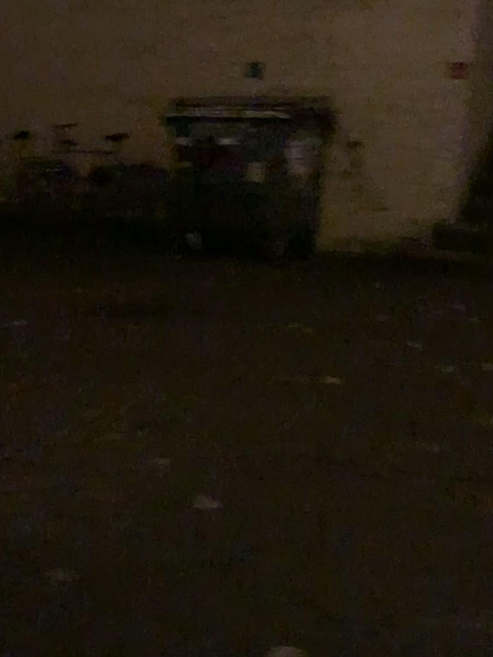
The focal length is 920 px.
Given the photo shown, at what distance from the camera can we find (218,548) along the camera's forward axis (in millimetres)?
2951

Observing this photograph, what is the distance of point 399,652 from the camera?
2.43m

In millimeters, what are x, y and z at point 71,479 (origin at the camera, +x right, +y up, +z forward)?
(-640, -550, 3439)

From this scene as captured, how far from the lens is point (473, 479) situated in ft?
11.8

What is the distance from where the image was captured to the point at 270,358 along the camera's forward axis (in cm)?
495

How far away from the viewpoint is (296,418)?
417 centimetres

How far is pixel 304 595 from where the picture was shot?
8.81 feet

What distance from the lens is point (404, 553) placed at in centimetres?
298

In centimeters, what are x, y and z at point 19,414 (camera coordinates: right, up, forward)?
(-99, -37, 406)

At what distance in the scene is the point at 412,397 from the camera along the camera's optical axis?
14.6ft

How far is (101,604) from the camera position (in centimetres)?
259

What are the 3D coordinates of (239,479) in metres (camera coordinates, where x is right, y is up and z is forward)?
(-0.02, -0.56, 3.52)
